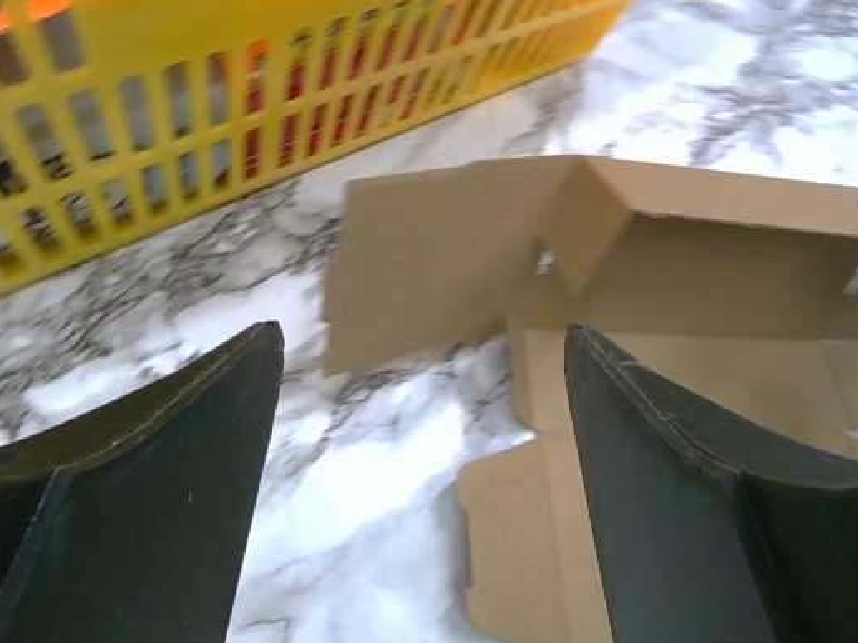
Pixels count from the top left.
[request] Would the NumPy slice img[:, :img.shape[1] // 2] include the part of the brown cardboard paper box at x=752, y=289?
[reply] no
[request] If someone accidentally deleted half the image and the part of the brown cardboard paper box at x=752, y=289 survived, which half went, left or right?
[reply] left
